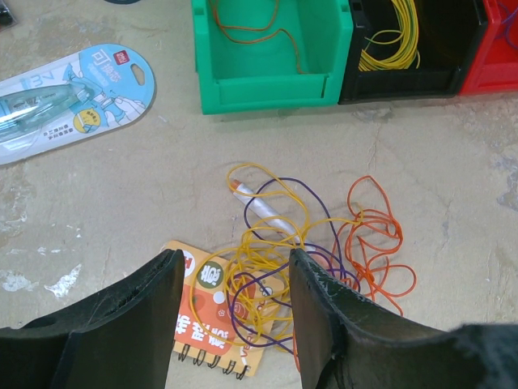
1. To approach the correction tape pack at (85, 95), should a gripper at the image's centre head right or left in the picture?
Left
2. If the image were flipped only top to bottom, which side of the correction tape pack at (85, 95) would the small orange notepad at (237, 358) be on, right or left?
Right
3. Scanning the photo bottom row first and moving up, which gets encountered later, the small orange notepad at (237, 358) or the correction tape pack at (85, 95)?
The correction tape pack
